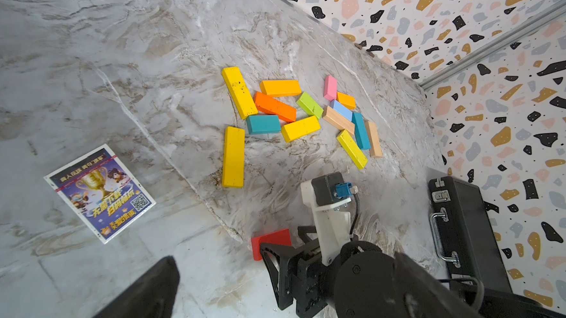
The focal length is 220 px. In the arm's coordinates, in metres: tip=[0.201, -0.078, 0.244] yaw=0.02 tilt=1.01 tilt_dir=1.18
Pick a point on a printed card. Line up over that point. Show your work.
Printed card: pixel (100, 192)
Where the gripper would land: (185, 253)
Gap right in the picture ≈ -0.102 m
Gap up in the picture ≈ 0.059 m
Picture right, in the arm's axes = (cos(yaw), sin(yaw)) = (cos(0.02), sin(0.02)) = (1.000, 0.020)
Picture up, in the arm's axes = (-sin(yaw), cos(yaw)) = (-0.020, 1.000)
Move = gap right * picture right + gap up * picture up = -0.102 * (1.000, 0.020) + 0.059 * (-0.020, 1.000) = (-0.103, 0.057) m
Target = tip + move = (0.201, -0.078) + (-0.103, 0.057) = (0.098, -0.021) m
Length of the move = sqrt((-0.103)^2 + 0.057^2) = 0.118 m
Already lined up (within 0.02 m)? 0.118 >= 0.02, so no
